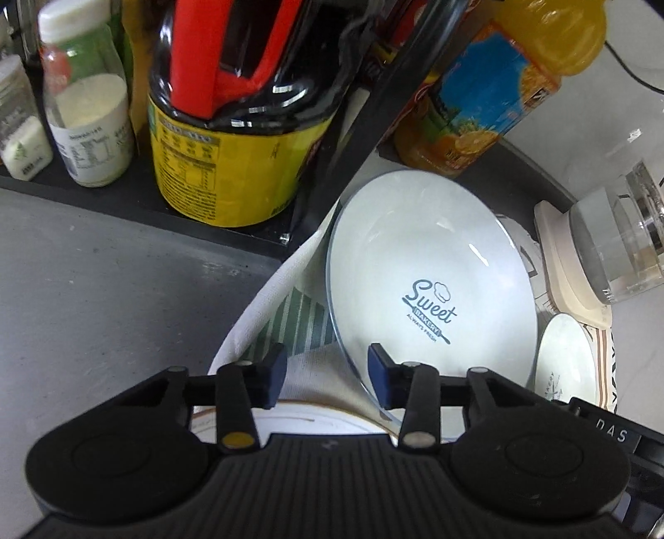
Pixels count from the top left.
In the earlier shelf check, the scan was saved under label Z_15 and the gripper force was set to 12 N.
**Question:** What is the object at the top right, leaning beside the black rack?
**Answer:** A bottle of orange drink

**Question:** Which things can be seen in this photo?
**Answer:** There are white dishes, a cloth, a dark jug with a red handle, an orange drink bottle, small seasoning jars, a clear glass container and a black gripper.

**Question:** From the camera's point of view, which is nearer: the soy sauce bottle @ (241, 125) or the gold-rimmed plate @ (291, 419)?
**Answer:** the soy sauce bottle

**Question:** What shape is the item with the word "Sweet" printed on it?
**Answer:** Round and shallow

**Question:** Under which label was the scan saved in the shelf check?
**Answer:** The scan was saved under label Z_15.

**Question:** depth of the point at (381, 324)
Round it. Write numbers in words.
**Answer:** twenty-one centimetres

